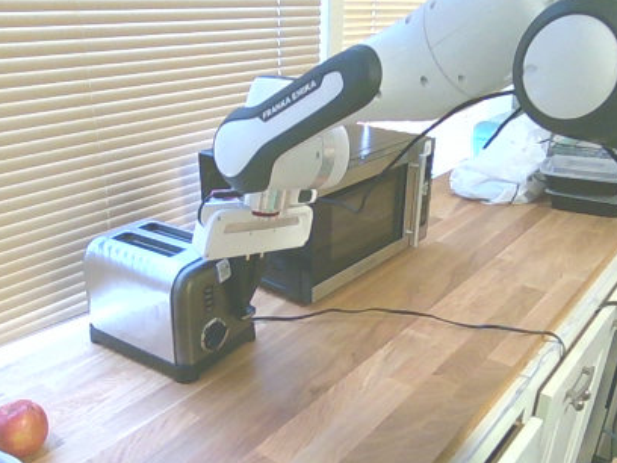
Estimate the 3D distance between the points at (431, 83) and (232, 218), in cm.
36.5
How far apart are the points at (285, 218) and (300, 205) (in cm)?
3.4
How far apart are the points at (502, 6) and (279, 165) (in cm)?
29.3
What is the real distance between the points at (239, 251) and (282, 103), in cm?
28.4
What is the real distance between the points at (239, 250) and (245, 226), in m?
0.04
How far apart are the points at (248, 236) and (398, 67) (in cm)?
37.5
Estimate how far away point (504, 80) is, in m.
0.55
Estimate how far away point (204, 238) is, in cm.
83.9
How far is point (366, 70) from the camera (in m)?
0.58
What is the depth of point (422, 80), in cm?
57.2
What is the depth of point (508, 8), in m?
0.50
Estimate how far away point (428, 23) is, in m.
0.55
